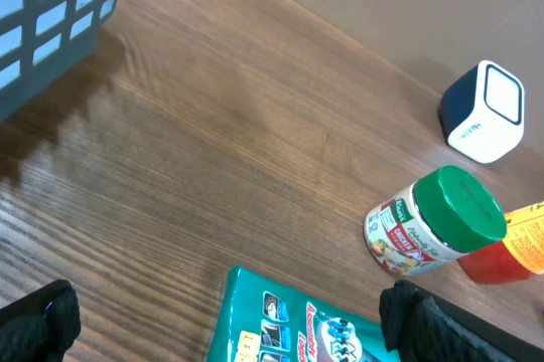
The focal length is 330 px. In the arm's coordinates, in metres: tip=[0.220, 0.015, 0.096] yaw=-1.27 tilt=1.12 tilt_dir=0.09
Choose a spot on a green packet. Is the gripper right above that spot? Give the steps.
Green packet: at (279, 326)
Where the gripper would land: (150, 350)
Gap right in the picture ≈ 0.071 m
Gap up in the picture ≈ 0.015 m
Picture right, in the arm's axes = (cos(yaw), sin(yaw)) = (cos(-1.27), sin(-1.27)) = (0.296, -0.955)
Picture up, in the arm's axes = (-sin(yaw), cos(yaw)) = (0.955, 0.296)
Move = gap right × picture right + gap up × picture up = 0.071 × (0.296, -0.955) + 0.015 × (0.955, 0.296) = (0.035, -0.063) m
Target = tip + move = (0.220, 0.015) + (0.035, -0.063) = (0.255, -0.048) m
Distance to move = √(0.035² + (-0.063)²) = 0.072 m
Lined up (within 0.02 m)? 0.072 ≥ 0.02, so no
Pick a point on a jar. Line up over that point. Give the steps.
Jar: at (438, 221)
Where the gripper would land: (150, 350)
Gap right in the picture ≈ 0.179 m
Gap up in the picture ≈ 0.086 m
Picture right, in the arm's axes = (cos(yaw), sin(yaw)) = (cos(-1.27), sin(-1.27)) = (0.296, -0.955)
Picture up, in the arm's axes = (-sin(yaw), cos(yaw)) = (0.955, 0.296)
Move = gap right × picture right + gap up × picture up = 0.179 × (0.296, -0.955) + 0.086 × (0.955, 0.296) = (0.135, -0.145) m
Target = tip + move = (0.220, 0.015) + (0.135, -0.145) = (0.355, -0.130) m
Distance to move = √(0.135² + (-0.145)²) = 0.198 m
Lined up already (within 0.02 m)? 0.198 ≥ 0.02, so no
